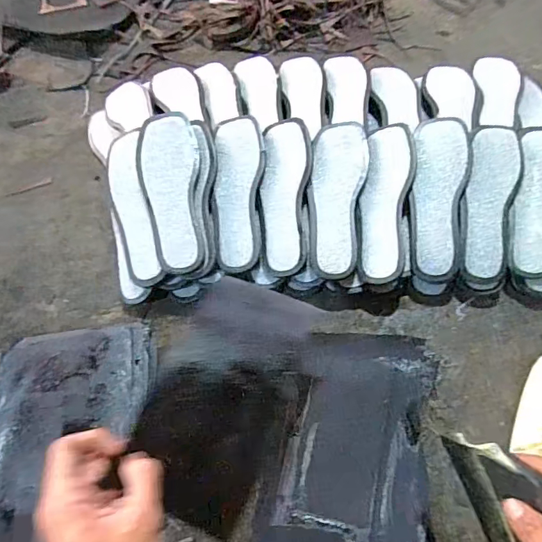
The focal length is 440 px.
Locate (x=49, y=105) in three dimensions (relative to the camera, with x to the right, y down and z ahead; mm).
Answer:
(-432, -324, 857)

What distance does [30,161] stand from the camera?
783 millimetres

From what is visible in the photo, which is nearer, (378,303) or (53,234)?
(378,303)

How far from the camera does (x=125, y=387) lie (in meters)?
0.561

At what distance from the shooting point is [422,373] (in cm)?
56.2

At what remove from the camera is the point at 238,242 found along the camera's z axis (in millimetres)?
622

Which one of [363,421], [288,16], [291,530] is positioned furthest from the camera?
[288,16]

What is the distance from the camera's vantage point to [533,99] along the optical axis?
738mm

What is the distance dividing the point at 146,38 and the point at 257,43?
0.775ft

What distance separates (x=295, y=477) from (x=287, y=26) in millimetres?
841

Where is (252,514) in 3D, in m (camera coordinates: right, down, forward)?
(-0.021, 0.275, 0.495)

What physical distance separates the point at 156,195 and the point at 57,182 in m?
0.264

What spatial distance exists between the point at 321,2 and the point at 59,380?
0.865 m

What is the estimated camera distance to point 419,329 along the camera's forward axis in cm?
61.7

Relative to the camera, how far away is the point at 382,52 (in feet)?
2.910

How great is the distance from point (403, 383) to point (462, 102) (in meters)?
0.473

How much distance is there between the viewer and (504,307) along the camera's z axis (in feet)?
2.023

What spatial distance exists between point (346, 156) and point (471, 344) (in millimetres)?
317

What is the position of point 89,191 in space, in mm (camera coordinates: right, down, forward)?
(-311, -136, 751)

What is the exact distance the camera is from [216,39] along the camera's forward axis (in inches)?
36.23

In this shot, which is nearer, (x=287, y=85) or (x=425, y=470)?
(x=425, y=470)

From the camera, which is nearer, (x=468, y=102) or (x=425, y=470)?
(x=425, y=470)

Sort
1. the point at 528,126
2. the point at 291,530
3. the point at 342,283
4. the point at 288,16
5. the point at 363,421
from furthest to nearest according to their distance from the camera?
the point at 288,16, the point at 528,126, the point at 342,283, the point at 363,421, the point at 291,530
